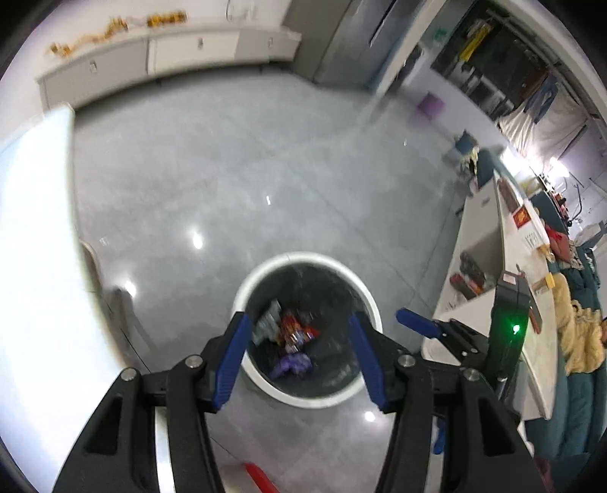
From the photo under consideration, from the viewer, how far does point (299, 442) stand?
44.0cm

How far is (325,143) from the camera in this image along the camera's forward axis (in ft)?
3.489

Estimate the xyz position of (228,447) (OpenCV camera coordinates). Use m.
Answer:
(-0.167, 0.446, 0.384)

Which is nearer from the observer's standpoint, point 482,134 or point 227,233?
point 227,233

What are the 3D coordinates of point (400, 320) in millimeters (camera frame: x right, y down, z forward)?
(114, 75, 242)

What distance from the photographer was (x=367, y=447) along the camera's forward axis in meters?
0.472

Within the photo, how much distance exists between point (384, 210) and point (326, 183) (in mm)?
287

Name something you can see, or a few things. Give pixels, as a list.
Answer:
- white counter (505, 273)

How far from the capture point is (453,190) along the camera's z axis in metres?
1.458

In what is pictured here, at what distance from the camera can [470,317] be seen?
0.462 metres

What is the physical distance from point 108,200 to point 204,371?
2.588ft

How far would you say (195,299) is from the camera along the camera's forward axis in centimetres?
53.3

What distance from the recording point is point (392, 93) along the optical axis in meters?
2.404

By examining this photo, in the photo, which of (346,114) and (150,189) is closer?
(150,189)

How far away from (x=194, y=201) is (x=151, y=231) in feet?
0.544

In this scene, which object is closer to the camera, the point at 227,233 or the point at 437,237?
the point at 227,233

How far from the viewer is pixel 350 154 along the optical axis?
1.089 m

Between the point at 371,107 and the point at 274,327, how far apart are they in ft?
6.560
